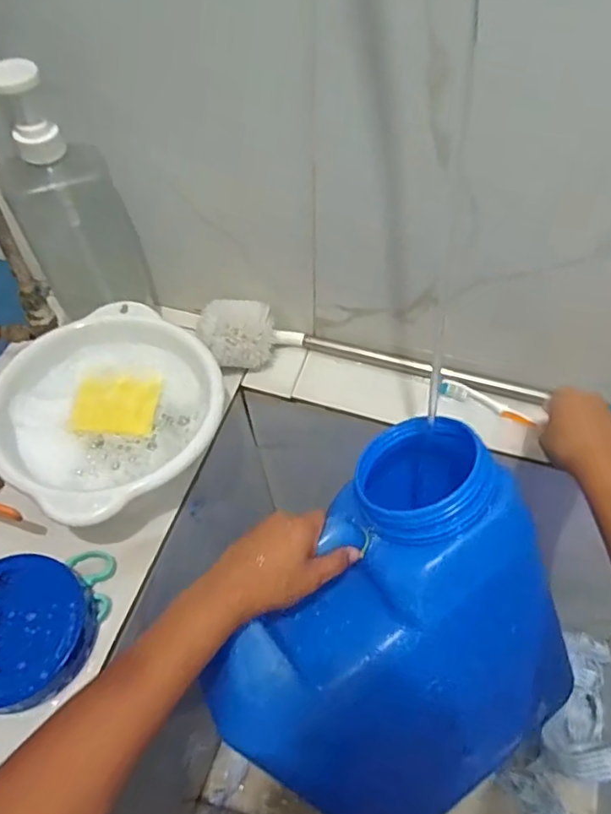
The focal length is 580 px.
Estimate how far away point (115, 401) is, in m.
0.545
